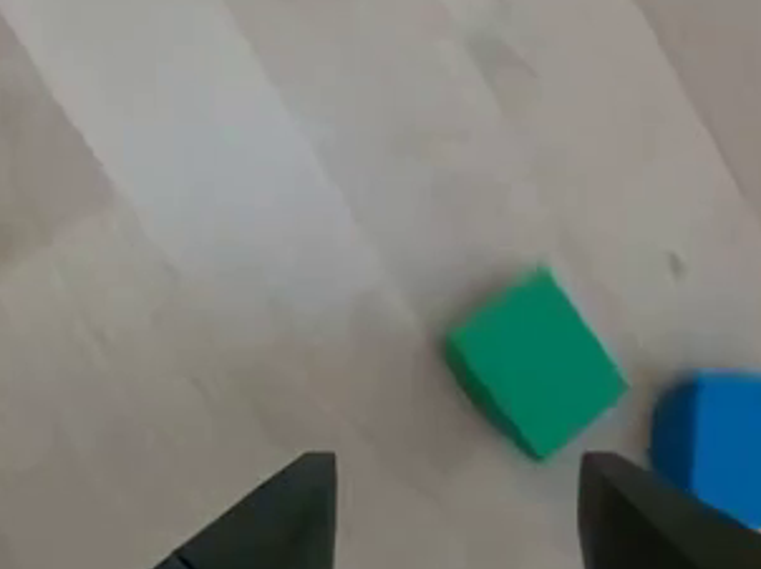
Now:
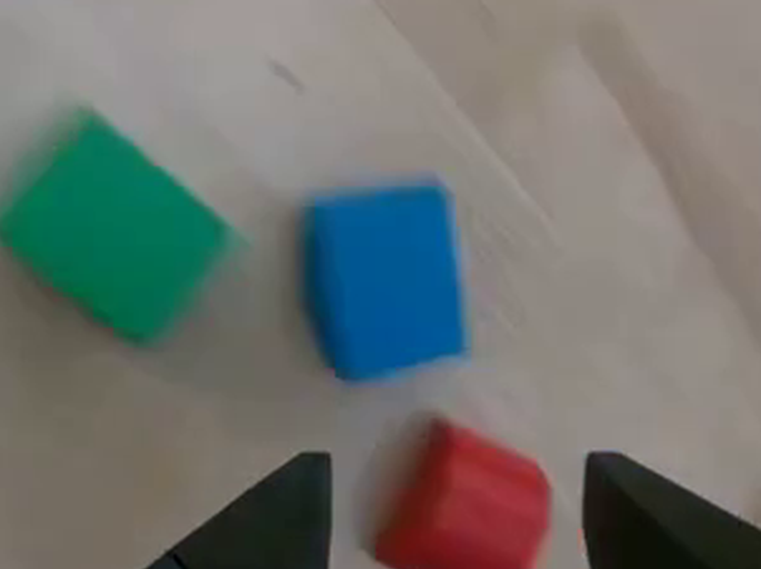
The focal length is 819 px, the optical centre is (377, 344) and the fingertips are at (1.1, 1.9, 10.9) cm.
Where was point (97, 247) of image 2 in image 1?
[528, 376]
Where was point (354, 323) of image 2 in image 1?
[701, 482]
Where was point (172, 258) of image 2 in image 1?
[579, 394]
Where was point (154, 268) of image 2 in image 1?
[563, 400]
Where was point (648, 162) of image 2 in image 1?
out of view
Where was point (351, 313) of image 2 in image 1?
[701, 473]
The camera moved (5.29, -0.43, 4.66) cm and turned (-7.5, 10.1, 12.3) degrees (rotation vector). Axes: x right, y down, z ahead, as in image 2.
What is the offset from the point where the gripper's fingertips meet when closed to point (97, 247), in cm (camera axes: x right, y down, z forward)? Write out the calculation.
Same point in image 1: (528, 376)
Lens distortion: small
With the camera's turn undone = (528, 376) rotated by (7.5, -10.1, -12.3) degrees = (375, 252)
Parallax in x = 375 - 97 = 278 px
Pixels from centre = 375 - 377 = -2 px
Depth = (focal length × move right - pixels from centre × move ahead) / parallax = (819 × 5.29 - (-2) × 4.66) / 278 = (4332.51 - (-9.32)) / 278 = 4341.83 / 278 = 15.6 cm
Right of the camera = (x - centre x) × depth / focal length = (97 - 377) × 15.6 / 819 = -5.3 cm
Down from the camera = (y - centre y) × depth / focal length = (247 - 344) × 15.6 / 819 = -1.8 cm
From the fingertips = (right, down, depth) - fingertips = (-5.3, -1.8, 15.6) - (1.1, 1.9, 10.9) = (-6.4, -3.7, 4.7) cm
Between the fingers? no
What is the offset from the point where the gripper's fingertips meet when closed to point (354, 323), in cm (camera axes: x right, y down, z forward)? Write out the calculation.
Same point in image 1: (701, 482)
Lens distortion: small
With the camera's turn undone = (701, 482) rotated by (7.5, -10.1, -12.3) degrees = (551, 317)
Parallax in x = 551 - 354 = 197 px
Pixels from centre = 551 - 377 = 174 px
Depth = (focal length × move right - pixels from centre × move ahead) / parallax = (819 × 5.29 - 174 × 4.66) / 197 = (4332.51 - 810.84) / 197 = 3521.67 / 197 = 17.9 cm
Right of the camera = (x - centre x) × depth / focal length = (354 - 377) × 17.9 / 819 = -0.5 cm
Down from the camera = (y - centre y) × depth / focal length = (323 - 344) × 17.9 / 819 = -0.5 cm
From the fingertips = (right, down, depth) - fingertips = (-0.5, -0.5, 17.9) - (1.1, 1.9, 10.9) = (-1.6, -2.4, 7.0) cm
Between the fingers? no
